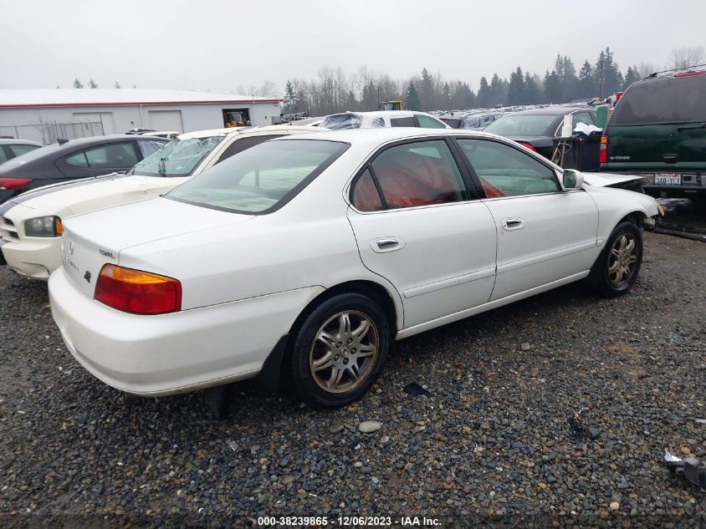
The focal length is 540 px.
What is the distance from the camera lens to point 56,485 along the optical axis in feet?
8.28

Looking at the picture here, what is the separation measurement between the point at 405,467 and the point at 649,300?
317 cm

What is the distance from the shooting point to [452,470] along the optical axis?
2.58 m

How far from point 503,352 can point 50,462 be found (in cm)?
281

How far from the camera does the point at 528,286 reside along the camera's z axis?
13.1 ft

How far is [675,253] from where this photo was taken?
20.1 ft

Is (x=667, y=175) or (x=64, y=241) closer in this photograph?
(x=64, y=241)

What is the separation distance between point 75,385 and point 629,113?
7285mm

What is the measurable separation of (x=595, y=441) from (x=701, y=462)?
0.46 m

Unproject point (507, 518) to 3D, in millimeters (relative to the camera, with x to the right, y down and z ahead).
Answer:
(656, 1080, 2287)

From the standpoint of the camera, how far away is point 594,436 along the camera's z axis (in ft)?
9.15

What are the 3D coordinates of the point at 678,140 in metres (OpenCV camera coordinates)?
(4.09, -1.56, 6.76)

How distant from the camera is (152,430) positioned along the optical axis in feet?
9.64

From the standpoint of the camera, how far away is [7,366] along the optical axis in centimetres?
375

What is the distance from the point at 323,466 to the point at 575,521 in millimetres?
1146

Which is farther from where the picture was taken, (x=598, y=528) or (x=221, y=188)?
(x=221, y=188)

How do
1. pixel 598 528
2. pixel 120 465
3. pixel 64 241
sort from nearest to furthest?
pixel 598 528
pixel 120 465
pixel 64 241

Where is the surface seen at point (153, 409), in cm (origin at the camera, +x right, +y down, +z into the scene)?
(-116, 85, 314)

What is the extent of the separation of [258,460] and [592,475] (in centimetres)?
160

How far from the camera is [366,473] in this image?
2.58 meters

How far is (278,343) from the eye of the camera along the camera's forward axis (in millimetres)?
2744

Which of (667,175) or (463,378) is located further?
(667,175)

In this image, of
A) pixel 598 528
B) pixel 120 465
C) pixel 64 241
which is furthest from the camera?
pixel 64 241
